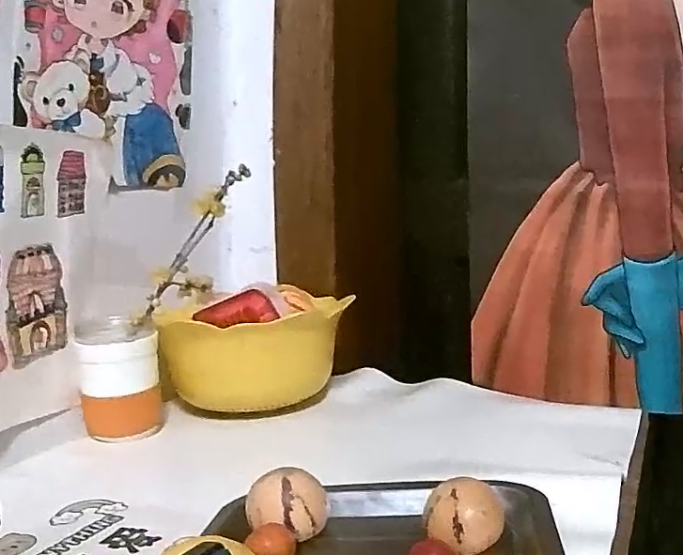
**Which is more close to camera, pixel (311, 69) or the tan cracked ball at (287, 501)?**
the tan cracked ball at (287, 501)

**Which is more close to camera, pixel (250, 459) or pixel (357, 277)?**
pixel (250, 459)

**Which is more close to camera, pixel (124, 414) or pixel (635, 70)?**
pixel (124, 414)

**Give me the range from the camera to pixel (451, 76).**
0.963 m

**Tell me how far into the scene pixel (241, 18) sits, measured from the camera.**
0.847 m

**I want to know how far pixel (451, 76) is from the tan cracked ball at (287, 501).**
0.732 m

